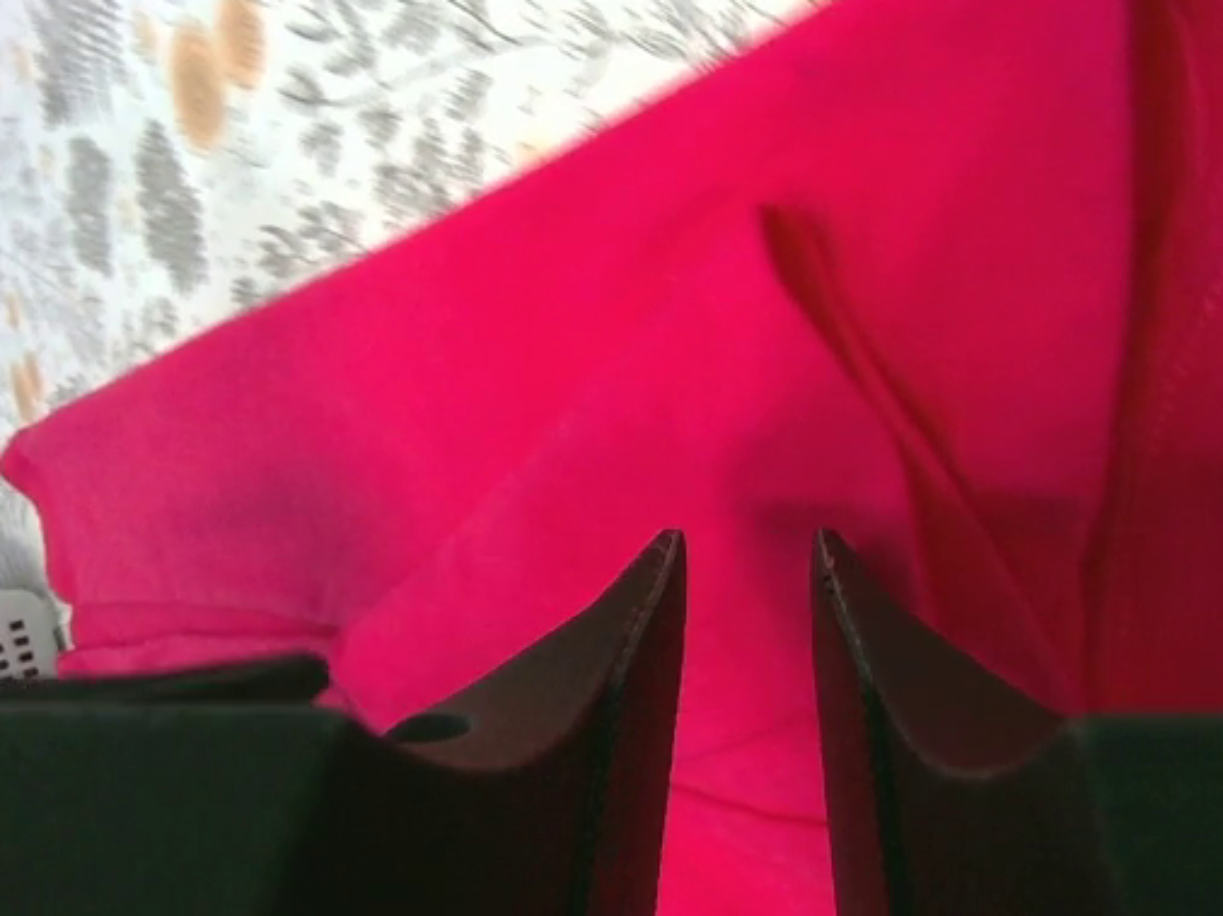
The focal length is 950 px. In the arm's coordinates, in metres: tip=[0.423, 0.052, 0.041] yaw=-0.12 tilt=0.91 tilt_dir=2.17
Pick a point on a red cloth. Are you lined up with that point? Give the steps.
Red cloth: pixel (977, 283)
Going straight down, the gripper lands at: (804, 527)
Error right in the image ≈ 0.027 m
Error up in the image ≈ 0.042 m
Image right, in the arm's axes = (cos(yaw), sin(yaw)) = (cos(-0.12), sin(-0.12)) = (0.993, -0.120)
Image up, in the arm's axes = (-sin(yaw), cos(yaw)) = (0.120, 0.993)
Move = error right × image right + error up × image up = 0.027 × (0.993, -0.120) + 0.042 × (0.120, 0.993) = (0.032, 0.038) m
Target = tip + move = (0.423, 0.052) + (0.032, 0.038) = (0.455, 0.090) m
Length of the move = √(0.032² + 0.038²) = 0.050 m
Lined up (within 0.02 m)? 0.050 ≥ 0.02, so no
